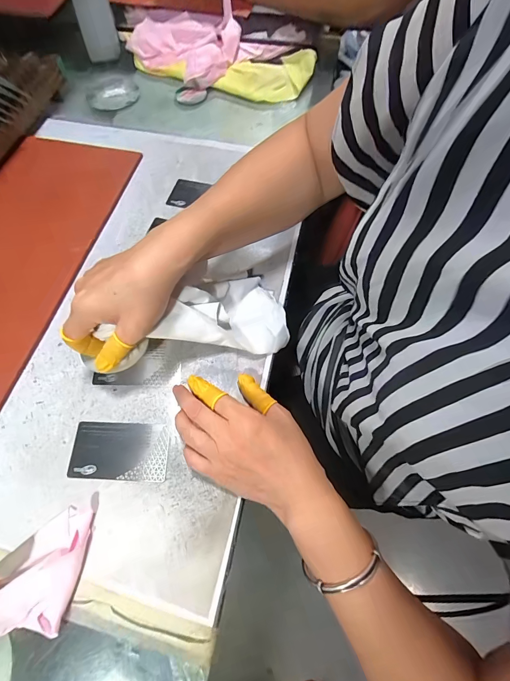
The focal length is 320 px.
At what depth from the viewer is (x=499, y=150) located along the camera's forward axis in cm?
16.5

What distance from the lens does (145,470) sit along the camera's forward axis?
0.27 m

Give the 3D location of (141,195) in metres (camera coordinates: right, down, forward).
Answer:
(-0.157, -0.189, 0.425)

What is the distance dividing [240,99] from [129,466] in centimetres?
55.7

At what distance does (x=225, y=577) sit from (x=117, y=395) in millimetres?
182

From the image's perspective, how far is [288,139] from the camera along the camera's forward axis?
0.994ft

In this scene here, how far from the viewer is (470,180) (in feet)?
0.57

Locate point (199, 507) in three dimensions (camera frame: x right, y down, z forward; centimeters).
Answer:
(-5.0, 14.3, 26.4)

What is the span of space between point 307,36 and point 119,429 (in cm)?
71.4

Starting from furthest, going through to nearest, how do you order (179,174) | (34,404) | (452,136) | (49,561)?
(179,174) → (34,404) → (49,561) → (452,136)

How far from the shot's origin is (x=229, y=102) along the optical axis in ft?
1.72

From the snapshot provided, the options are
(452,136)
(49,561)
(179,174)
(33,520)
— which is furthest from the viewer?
(179,174)

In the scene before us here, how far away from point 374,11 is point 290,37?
0.13m

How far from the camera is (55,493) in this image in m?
0.26

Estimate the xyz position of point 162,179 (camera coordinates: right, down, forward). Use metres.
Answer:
(-0.133, -0.217, 0.443)

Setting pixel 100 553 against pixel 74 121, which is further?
pixel 74 121

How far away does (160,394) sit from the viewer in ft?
1.00

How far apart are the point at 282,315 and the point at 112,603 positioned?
294 millimetres

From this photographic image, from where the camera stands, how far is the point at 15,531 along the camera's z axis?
9.55 inches

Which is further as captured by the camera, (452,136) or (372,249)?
(372,249)

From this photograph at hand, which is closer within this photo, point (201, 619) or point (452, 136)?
point (452, 136)

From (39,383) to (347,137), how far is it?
35.4 cm

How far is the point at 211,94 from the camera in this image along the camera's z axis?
21.00 inches
